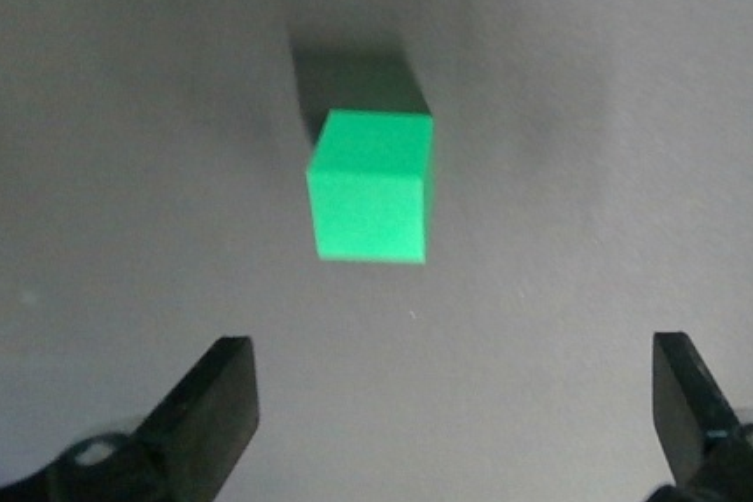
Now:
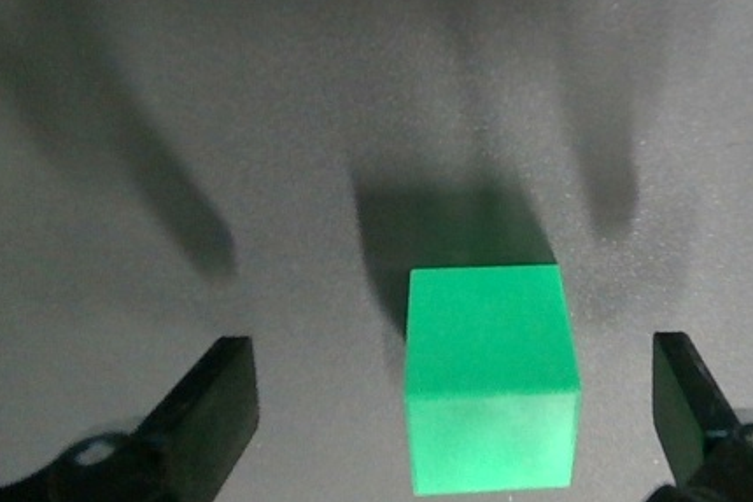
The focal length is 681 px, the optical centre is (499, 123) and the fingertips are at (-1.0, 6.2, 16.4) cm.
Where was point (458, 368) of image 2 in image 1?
[346, 161]
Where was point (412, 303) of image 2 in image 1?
[325, 128]
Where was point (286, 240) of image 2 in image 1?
[244, 81]
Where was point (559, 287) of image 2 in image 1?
[430, 127]
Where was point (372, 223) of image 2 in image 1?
[303, 73]
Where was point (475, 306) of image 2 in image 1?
[367, 133]
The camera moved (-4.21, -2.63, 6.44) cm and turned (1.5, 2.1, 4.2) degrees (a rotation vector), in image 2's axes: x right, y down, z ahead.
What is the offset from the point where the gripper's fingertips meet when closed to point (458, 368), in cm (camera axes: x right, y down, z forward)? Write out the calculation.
Match in image 1: (346, 161)
Lens distortion: small
Without the rotation = (346, 161) rotated by (-1.5, -2.1, -4.2) degrees = (323, 191)
Disparity in y = 191 - 368 = -177 px
Pixels from centre = 191 - 123 = 68 px
Depth = (focal length * move down - pixels from centre * move ahead) / disparity = (681 * (-2.63) - 68 * 6.44) / (-177) = (-1791.03 - 437.92) / (-177) = -2228.95 / (-177) = 12.6 cm
Right of the camera = (x - centre x) * depth / focal length = (458 - 499) * 12.6 / 681 = -0.8 cm
Down from the camera = (y - centre y) * depth / focal length = (368 - 123) * 12.6 / 681 = 4.5 cm
Offset = (right, down, depth) - fingertips = (-0.8, 4.5, 12.6) - (-1.0, 6.2, 16.4) = (0.2, -1.7, -3.8) cm
Between the fingers? no
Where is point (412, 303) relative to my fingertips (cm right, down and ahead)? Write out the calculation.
Match in image 1: (325, 128)
Lens distortion: small
Without the rotation = (325, 128) rotated by (-1.5, -2.1, -4.2) degrees = (300, 160)
Disparity in y = 160 - 303 = -143 px
Pixels from centre = 160 - 123 = 37 px
Depth = (focal length * move down - pixels from centre * move ahead) / disparity = (681 * (-2.63) - 37 * 6.44) / (-143) = (-1791.03 - 238.28) / (-143) = -2029.31 / (-143) = 14.2 cm
Right of the camera = (x - centre x) * depth / focal length = (412 - 499) * 14.2 / 681 = -1.8 cm
Down from the camera = (y - centre y) * depth / focal length = (303 - 123) * 14.2 / 681 = 3.8 cm
Offset = (right, down, depth) - fingertips = (-1.8, 3.8, 14.2) - (-1.0, 6.2, 16.4) = (-0.8, -2.4, -2.2) cm
Between the fingers? no
